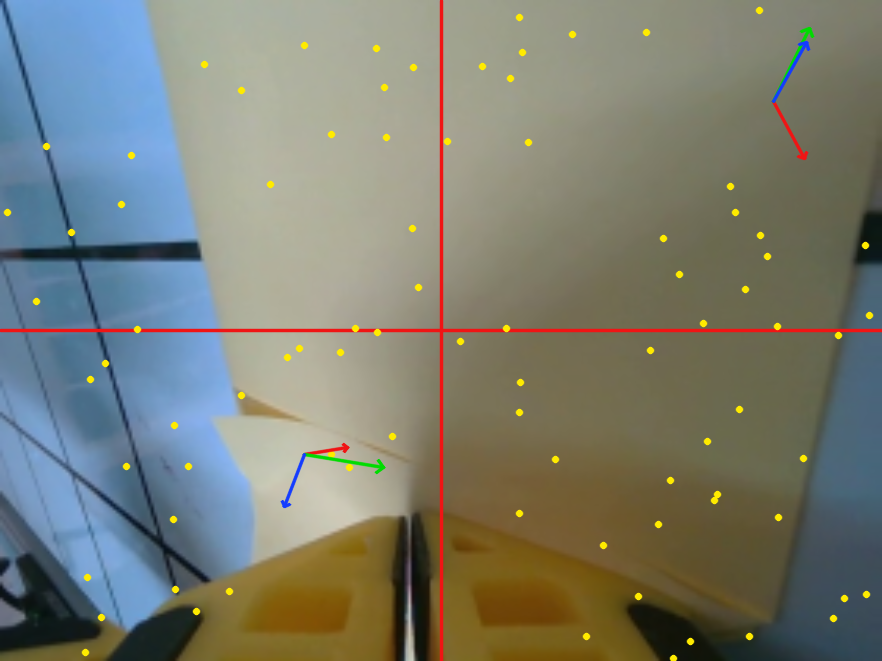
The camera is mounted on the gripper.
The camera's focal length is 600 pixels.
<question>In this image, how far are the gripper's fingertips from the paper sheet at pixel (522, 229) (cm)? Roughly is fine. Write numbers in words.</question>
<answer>Five centimetres.</answer>
